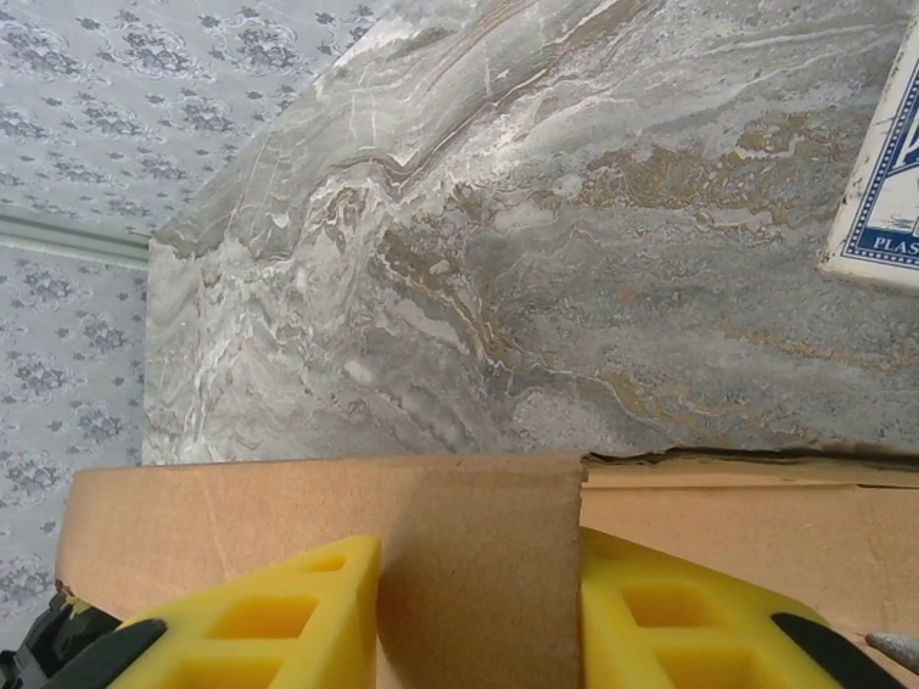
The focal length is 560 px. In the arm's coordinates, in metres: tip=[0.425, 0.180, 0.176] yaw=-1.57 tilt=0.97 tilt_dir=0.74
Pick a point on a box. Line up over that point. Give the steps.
Box: pixel (477, 530)
Spot straight below the gripper: (467, 557)
Gap right in the picture ≈ 0.013 m
Gap up in the picture ≈ 0.006 m
Picture right, in the arm's axes = (cos(yaw), sin(yaw)) = (cos(-1.57), sin(-1.57)) = (0.001, -1.000)
Picture up, in the arm's axes = (-sin(yaw), cos(yaw)) = (1.000, 0.001)
Move = gap right · picture right + gap up · picture up = 0.013 · (0.001, -1.000) + 0.006 · (1.000, 0.001) = (0.006, -0.013) m
Goal = tip + move = (0.425, 0.180) + (0.006, -0.013) = (0.431, 0.167) m
Distance to move = √(0.006² + (-0.013)²) = 0.014 m
Lined up before the move (within 0.02 m)? 0.014 < 0.02, so yes
